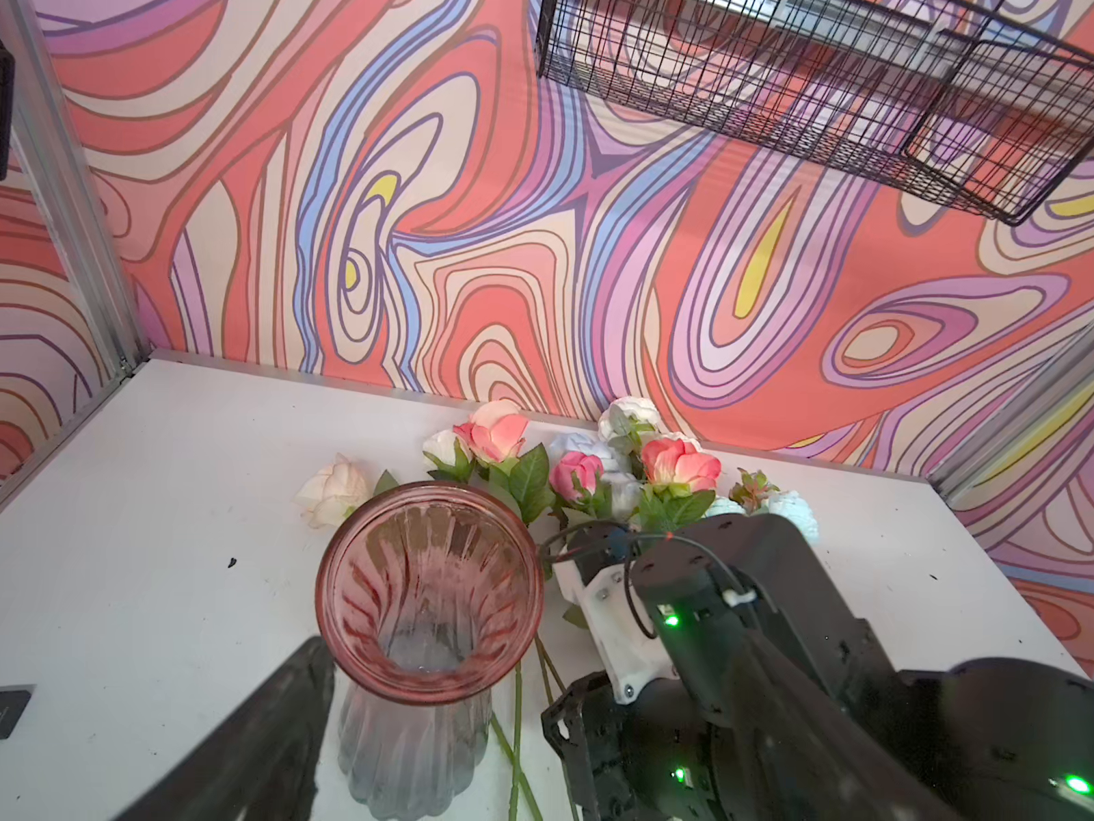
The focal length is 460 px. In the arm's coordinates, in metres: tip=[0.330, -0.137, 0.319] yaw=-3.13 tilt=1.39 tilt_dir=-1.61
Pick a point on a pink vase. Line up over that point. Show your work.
Pink vase: pixel (414, 753)
Spot straight below the gripper: below the image
Error right in the image: about -0.010 m
Error up in the image: about 0.045 m
Image right, in the arm's axes = (cos(yaw), sin(yaw)) = (cos(-3.13), sin(-3.13)) = (-1.000, -0.012)
Image up, in the arm's axes = (-sin(yaw), cos(yaw)) = (0.012, -1.000)
Move = error right * image right + error up * image up = -0.010 * (-1.000, -0.012) + 0.045 * (0.012, -1.000) = (0.011, -0.045) m
New position = tip + move = (0.330, -0.137) + (0.011, -0.045) = (0.341, -0.182) m
Distance to move = sqrt(0.011^2 + (-0.045)^2) = 0.046 m
Lined up already (within 0.02 m)? 0.046 >= 0.02, so no
